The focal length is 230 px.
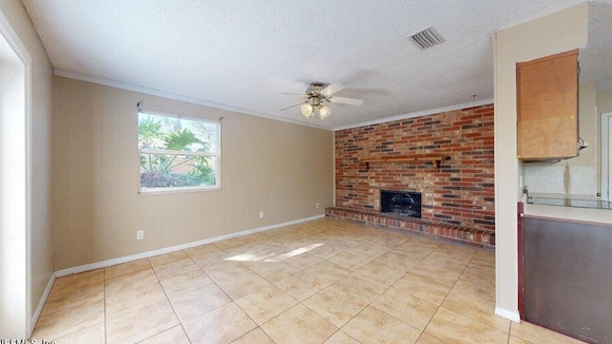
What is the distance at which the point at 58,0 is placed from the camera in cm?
146

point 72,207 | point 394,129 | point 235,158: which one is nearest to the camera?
point 72,207

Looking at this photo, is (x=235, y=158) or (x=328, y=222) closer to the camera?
(x=235, y=158)

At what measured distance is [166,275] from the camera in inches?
99.2

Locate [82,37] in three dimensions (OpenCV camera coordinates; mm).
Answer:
(-1904, -1145, 1862)

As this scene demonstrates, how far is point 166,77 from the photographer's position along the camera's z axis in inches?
105

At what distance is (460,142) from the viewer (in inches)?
158

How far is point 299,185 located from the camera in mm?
5067

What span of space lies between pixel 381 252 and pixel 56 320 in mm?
3395

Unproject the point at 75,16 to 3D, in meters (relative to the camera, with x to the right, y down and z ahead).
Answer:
(-1.70, -1.15, 1.61)

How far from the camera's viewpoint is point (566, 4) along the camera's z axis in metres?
1.61

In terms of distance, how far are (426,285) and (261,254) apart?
2.01m

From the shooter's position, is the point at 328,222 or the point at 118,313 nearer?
the point at 118,313

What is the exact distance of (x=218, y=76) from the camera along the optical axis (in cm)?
267

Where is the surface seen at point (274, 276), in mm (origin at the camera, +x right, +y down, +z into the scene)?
(-351, 1156, 2523)

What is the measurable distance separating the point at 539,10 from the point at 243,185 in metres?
3.93

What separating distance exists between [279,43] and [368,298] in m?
2.43

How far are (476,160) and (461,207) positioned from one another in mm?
804

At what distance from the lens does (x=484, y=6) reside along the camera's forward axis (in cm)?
161

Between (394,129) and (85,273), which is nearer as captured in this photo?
(85,273)

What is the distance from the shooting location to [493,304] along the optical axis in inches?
80.7

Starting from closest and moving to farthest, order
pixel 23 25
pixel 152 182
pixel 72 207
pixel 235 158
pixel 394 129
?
pixel 23 25 → pixel 72 207 → pixel 152 182 → pixel 235 158 → pixel 394 129

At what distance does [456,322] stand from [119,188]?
3.79 meters
